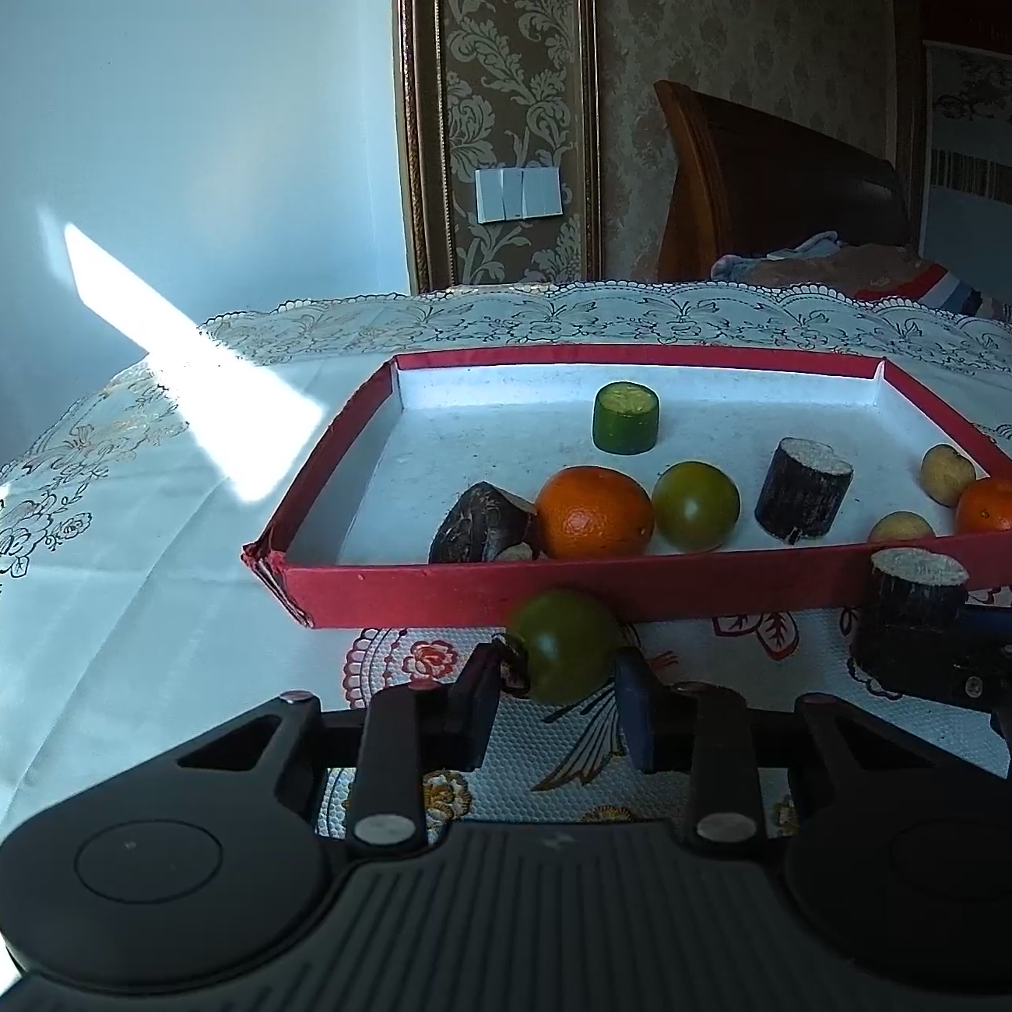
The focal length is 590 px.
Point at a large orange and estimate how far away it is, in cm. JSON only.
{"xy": [595, 513], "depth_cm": 19.3}
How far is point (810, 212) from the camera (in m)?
1.392
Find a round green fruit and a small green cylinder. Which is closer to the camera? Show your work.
Round green fruit: at (563, 654), depth ≈ 14.9 cm
Small green cylinder: at (627, 418), depth ≈ 27.2 cm
Compare the depths: 14.9 < 27.2
Closer to the camera: round green fruit
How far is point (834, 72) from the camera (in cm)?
144.3
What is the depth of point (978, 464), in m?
0.244
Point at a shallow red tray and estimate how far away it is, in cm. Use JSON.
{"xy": [641, 587], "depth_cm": 17.8}
